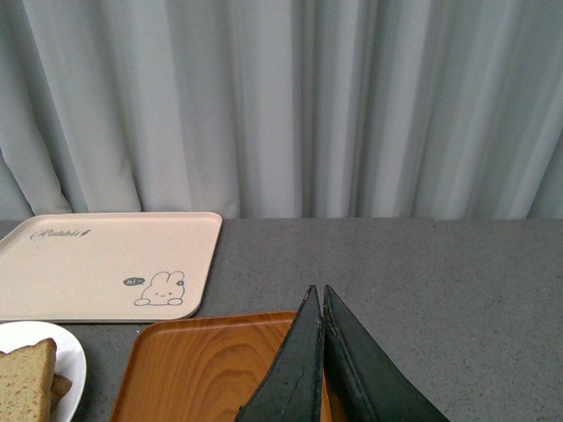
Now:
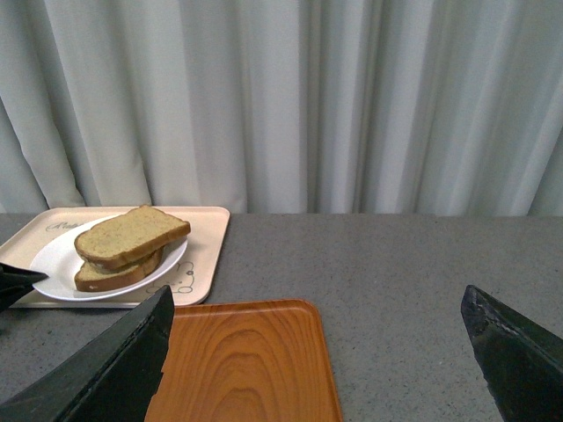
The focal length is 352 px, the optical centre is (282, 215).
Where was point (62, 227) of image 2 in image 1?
[47, 235]
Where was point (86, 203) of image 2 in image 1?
[73, 209]
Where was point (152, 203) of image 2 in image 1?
[141, 209]
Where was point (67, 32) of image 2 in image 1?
[47, 32]
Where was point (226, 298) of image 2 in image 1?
[218, 310]
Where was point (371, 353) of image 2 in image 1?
hidden
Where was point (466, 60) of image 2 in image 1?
[465, 59]
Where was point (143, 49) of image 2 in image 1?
[129, 49]
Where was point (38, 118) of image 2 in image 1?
[19, 122]
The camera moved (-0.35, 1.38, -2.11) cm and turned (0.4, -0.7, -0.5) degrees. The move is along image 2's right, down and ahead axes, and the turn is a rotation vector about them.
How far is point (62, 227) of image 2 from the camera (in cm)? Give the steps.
In image 1: (47, 235)
Lens distortion: small
Without the rotation = (47, 235) rotated by (-0.4, 0.7, 0.5) degrees = (53, 235)
Disparity in x = 53 - 62 = -9 px, too small to triangulate
Estimated depth ≈ 65.8 cm
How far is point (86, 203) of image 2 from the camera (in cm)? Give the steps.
In image 1: (73, 209)
Lens distortion: small
Without the rotation = (73, 209) rotated by (-0.4, 0.7, 0.5) degrees = (79, 210)
Disparity in x = 79 - 86 = -7 px, too small to triangulate
Estimated depth ≈ 70.8 cm
